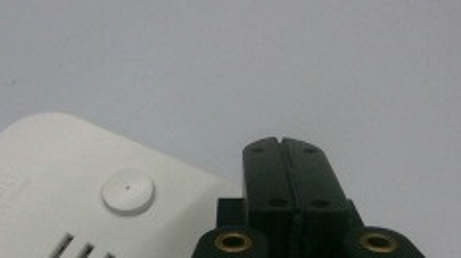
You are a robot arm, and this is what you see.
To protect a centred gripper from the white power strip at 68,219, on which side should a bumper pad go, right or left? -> Left.
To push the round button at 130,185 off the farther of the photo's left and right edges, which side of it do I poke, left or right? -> Left.
